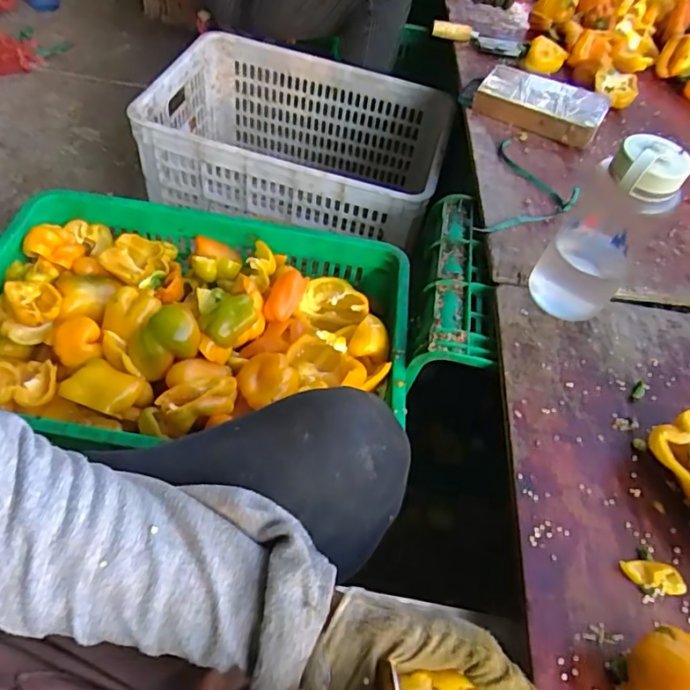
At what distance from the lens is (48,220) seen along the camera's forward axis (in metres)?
0.737

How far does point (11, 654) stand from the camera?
0.991 feet

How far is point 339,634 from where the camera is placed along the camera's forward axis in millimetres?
329

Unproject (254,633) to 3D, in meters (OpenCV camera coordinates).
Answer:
(-0.053, 0.168, 0.319)

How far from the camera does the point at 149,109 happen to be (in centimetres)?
92.6

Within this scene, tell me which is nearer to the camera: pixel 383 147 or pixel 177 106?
pixel 177 106

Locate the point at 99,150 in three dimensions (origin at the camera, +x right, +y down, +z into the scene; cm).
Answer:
(-55.4, -43.9, 123.0)

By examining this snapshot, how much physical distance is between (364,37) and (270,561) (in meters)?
1.091

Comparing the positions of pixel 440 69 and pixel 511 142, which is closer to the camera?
pixel 511 142

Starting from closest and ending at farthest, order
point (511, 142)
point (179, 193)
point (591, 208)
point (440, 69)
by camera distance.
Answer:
point (591, 208)
point (511, 142)
point (179, 193)
point (440, 69)

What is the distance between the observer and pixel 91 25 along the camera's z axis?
151.8 centimetres

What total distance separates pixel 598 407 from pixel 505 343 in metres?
0.117

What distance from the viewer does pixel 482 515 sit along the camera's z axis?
0.840 meters

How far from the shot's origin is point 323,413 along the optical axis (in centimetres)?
40.7

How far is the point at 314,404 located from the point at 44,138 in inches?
46.95

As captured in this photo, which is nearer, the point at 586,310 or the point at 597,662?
the point at 597,662

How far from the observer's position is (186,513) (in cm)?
34.8

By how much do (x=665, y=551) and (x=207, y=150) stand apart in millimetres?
812

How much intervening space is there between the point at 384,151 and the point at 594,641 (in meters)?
0.989

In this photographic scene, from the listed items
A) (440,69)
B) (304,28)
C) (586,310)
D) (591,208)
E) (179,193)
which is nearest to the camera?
(586,310)

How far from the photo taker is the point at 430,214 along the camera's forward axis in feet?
2.736

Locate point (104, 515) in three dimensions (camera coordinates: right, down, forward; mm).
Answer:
(-140, 99, 317)

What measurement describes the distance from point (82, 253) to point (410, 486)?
1.999 ft
